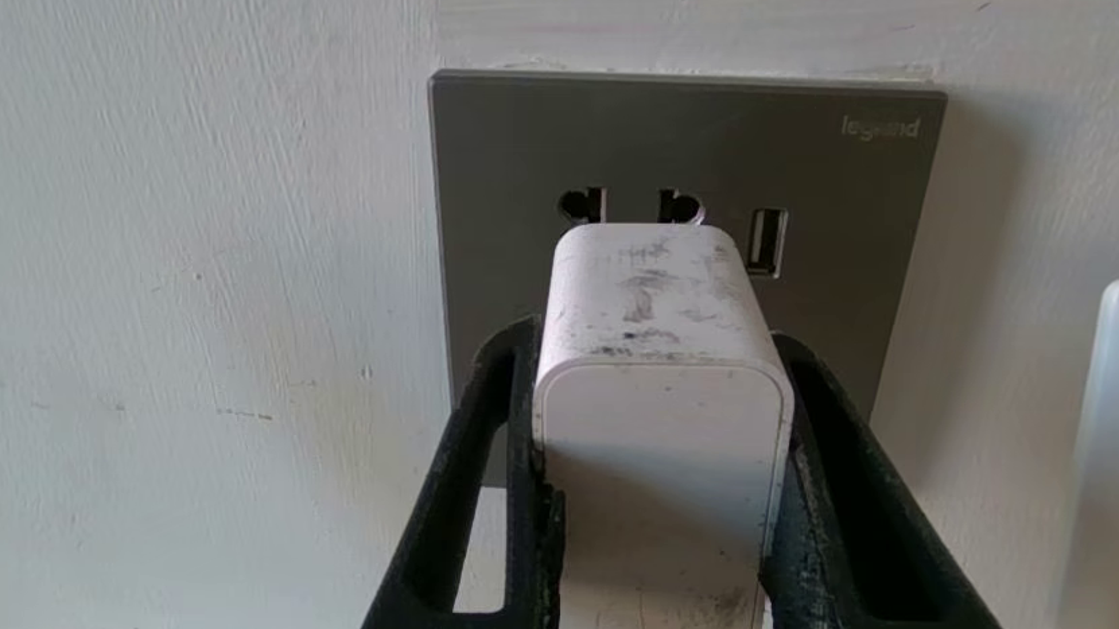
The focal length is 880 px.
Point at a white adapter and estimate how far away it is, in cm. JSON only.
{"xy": [663, 389], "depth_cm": 9.6}
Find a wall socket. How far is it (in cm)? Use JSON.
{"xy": [783, 160], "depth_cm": 15.6}
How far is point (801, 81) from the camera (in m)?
0.154
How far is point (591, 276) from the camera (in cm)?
11.4
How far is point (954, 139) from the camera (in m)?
0.159
